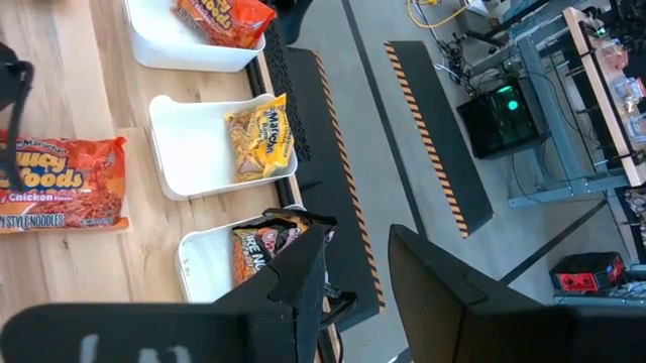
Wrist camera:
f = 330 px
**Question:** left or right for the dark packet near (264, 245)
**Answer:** I'd say left.

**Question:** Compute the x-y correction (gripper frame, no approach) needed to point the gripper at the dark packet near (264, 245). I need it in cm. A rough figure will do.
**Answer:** You'd move 10 centimeters left and 18 centimeters down.

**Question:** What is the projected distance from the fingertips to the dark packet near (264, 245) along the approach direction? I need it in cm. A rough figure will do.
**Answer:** That'd be 29 centimeters.

